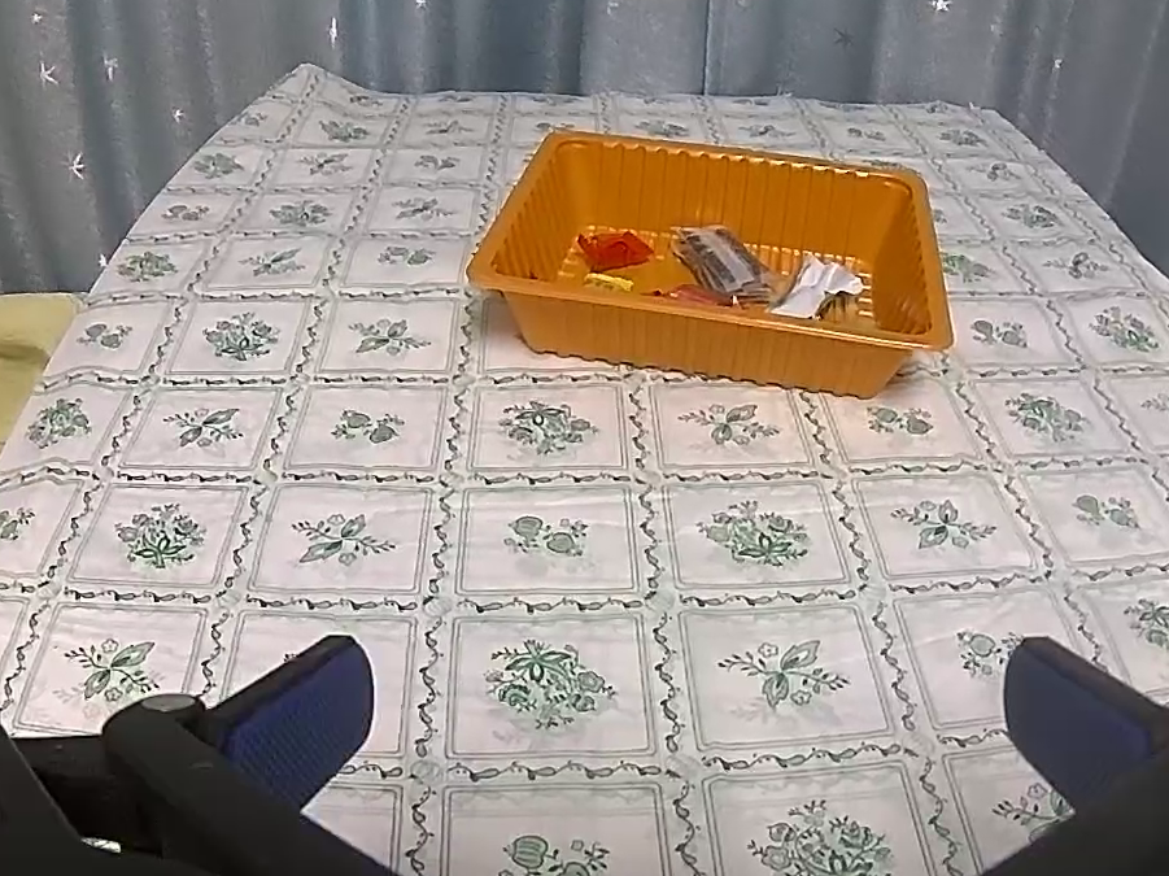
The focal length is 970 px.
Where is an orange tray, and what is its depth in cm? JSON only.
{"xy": [790, 206], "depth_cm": 68.6}
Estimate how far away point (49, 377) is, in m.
0.530
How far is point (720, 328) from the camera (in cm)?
54.2
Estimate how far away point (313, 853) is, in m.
0.068
